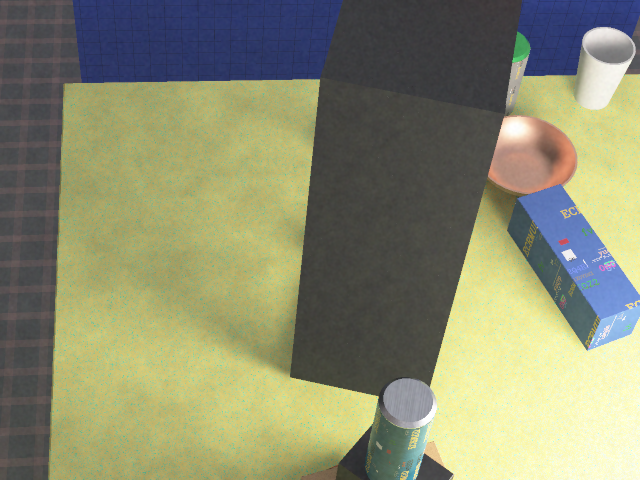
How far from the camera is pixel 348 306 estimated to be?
140.1 centimetres

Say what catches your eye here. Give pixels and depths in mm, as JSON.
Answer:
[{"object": "can", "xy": [400, 429], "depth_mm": 1140}, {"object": "box", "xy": [574, 267], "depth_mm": 1585}]

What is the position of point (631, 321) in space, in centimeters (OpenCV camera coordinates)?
(38.6, 10.1, 158.4)

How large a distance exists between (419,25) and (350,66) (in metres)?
0.087

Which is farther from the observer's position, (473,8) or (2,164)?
(2,164)

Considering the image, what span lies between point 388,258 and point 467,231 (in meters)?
0.100

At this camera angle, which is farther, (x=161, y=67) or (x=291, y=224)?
(x=161, y=67)

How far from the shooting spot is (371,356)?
1.470 meters

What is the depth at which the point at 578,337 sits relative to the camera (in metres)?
1.606

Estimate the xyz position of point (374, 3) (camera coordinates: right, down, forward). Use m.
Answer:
(0.051, -0.221, 1.195)

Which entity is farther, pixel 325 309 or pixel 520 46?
pixel 520 46

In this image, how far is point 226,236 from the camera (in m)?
1.664

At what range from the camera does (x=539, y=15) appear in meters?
2.275

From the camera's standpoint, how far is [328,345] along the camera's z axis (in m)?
1.471

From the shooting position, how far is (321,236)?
4.306 feet

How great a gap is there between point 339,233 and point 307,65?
1.068m

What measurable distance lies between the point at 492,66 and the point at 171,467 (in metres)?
0.610

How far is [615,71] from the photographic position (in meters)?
1.774
